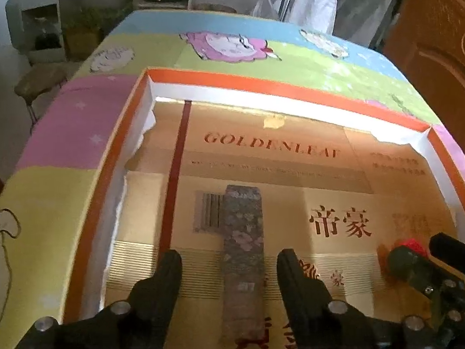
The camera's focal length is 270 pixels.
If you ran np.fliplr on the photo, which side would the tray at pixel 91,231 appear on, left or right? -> Right
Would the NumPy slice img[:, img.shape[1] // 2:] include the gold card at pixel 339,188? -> Yes
